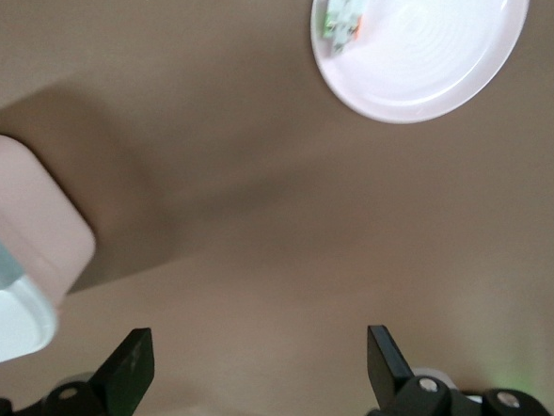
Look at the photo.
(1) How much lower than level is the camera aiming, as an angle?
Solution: 60 deg
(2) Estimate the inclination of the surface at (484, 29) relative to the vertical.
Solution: 85 deg
